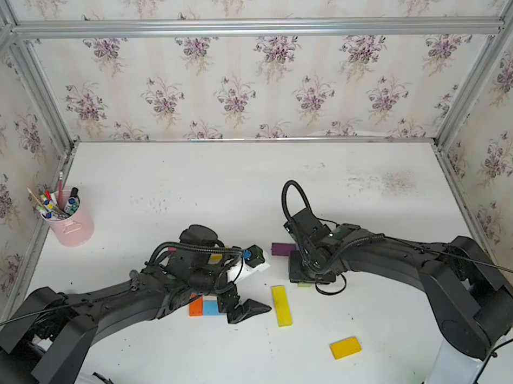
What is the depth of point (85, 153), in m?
1.229
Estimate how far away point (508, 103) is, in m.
1.007
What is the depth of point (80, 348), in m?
0.445
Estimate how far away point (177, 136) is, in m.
1.260
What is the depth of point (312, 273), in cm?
80.8
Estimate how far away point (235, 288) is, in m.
0.747
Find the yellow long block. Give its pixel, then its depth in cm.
(284, 312), 88.4 cm
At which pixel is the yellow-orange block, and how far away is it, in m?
(345, 348), 0.839 m
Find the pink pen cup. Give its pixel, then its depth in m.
(75, 230), 0.948 m
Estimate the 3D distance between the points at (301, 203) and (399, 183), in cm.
42.2
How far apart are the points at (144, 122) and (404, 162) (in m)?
0.806
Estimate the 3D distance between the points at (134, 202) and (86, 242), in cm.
16.1
